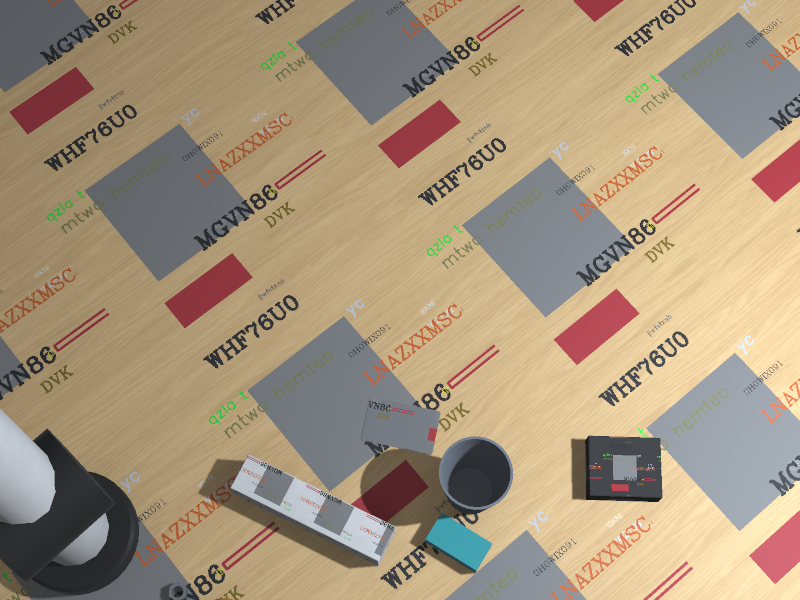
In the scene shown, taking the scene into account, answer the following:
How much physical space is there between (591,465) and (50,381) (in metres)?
0.651

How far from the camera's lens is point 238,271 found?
5.270 ft

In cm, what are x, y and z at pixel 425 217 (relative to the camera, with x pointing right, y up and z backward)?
(3.2, 10.4, -163.3)

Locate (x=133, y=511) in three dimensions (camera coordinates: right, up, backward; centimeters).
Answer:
(-30.5, -24.2, -148.1)

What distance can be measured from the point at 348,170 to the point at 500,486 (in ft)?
1.495

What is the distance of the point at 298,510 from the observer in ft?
4.823

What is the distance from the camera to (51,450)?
4.214 feet

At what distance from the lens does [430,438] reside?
1.538 m

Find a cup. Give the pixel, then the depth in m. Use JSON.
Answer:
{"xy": [475, 474], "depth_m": 1.521}

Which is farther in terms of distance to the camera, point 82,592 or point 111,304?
point 111,304

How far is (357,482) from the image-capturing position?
1.521 metres

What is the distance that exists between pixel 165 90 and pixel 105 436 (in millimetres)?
463

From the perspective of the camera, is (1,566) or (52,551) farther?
(1,566)

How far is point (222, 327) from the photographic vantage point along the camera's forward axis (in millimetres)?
1582

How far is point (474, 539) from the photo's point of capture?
1.478m

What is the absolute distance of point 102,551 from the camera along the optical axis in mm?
1456

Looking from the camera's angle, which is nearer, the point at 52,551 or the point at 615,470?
the point at 52,551

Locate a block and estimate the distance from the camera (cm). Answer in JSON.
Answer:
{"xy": [458, 542], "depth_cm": 147.7}

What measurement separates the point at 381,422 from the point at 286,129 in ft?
1.336
